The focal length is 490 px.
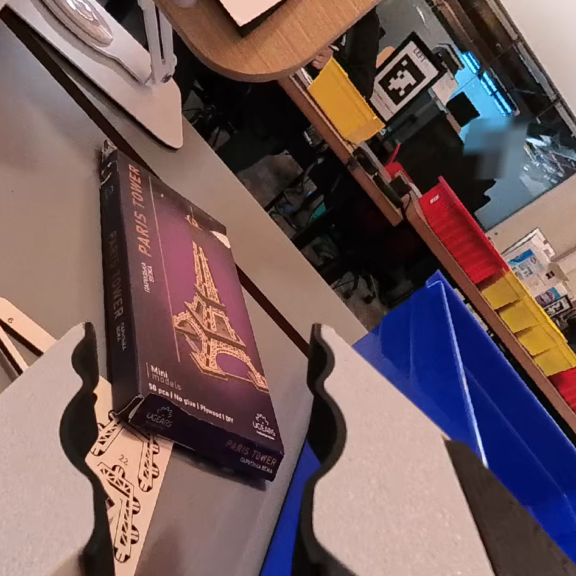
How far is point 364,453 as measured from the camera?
0.285 feet

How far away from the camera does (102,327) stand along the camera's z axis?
20.8 cm

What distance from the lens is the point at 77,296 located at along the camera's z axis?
206 mm

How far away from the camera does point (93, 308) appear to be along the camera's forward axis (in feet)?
0.69

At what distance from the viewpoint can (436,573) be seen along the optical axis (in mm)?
66

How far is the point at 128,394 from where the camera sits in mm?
176

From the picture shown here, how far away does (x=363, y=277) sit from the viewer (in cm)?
372.1

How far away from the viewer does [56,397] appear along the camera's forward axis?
91mm

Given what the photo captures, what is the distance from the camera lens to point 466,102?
16.576ft
